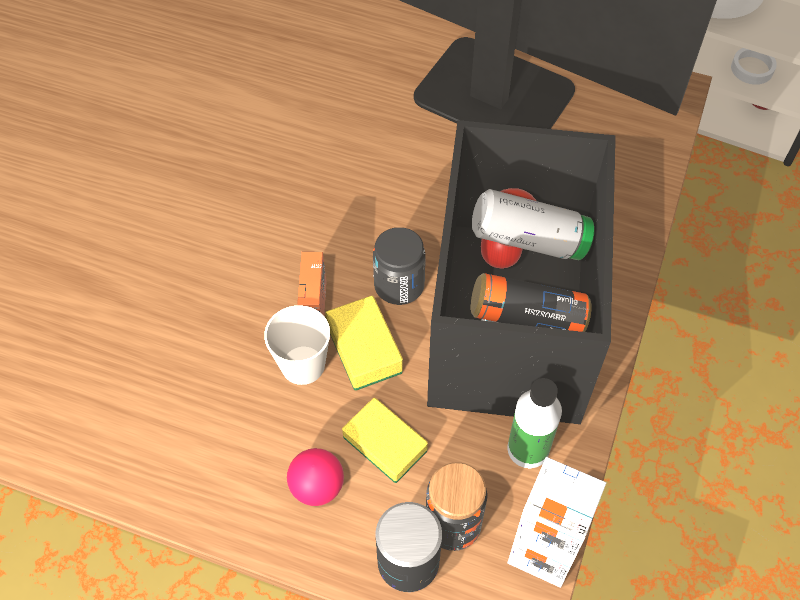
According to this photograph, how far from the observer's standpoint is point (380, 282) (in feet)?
4.416

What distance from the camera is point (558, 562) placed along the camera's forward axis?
1.111 metres

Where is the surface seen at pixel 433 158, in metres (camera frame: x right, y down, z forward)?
(0.051, -0.216, 1.518)

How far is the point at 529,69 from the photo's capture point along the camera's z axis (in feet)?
5.250

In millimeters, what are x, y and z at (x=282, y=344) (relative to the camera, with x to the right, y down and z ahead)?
(-155, 59, 1317)

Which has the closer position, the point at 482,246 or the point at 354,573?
the point at 354,573

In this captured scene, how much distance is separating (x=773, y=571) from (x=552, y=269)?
0.834 m

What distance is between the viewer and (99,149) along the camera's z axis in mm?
1530

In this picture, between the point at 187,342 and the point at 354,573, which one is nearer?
the point at 354,573

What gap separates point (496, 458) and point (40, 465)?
578 mm

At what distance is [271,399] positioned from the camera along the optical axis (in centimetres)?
130.8

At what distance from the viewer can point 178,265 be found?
1.418 meters

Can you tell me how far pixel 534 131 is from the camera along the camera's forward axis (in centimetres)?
125.8

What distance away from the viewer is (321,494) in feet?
3.888

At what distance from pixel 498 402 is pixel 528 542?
0.213 m

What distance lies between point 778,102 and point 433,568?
154.2 centimetres

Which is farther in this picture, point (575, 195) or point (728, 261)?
point (728, 261)

